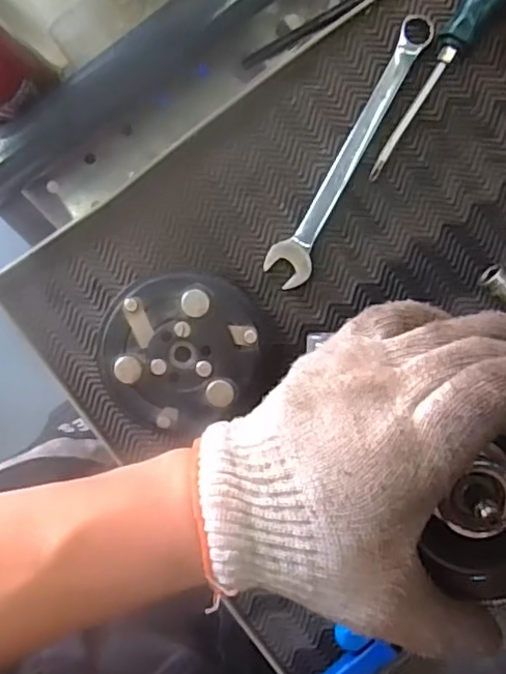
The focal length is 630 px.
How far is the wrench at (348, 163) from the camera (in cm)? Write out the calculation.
Edge pixels: (423, 16), (282, 288)
Physical size across the line of sight ≈ 21.3 cm
Size in the image = √((423 − 282)² + (288 − 16)²) = 306 px
Distance = focal length × physical size ÷ size in the image = 630 × 21.3 ÷ 306 = 43.9 cm
